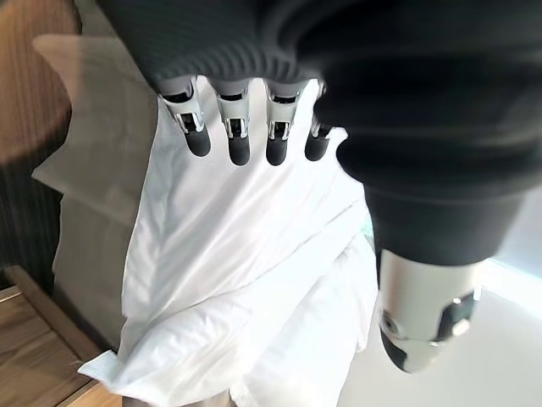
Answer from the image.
Of point column 318, row 350 and point column 185, row 252, the one farther from the camera is point column 318, row 350.
In this image, the depth of point column 333, row 275 is roughly 43 inches.
In camera coordinates, point column 282, row 120 has a depth of 6 inches.
Between point column 125, row 185 and point column 318, row 135, the greater distance from the camera belongs to point column 125, row 185.
As far as I can tell, point column 189, row 325 is 17 inches from the camera.
The direct distance between point column 185, row 252 and point column 189, row 325 works out to 5 inches.
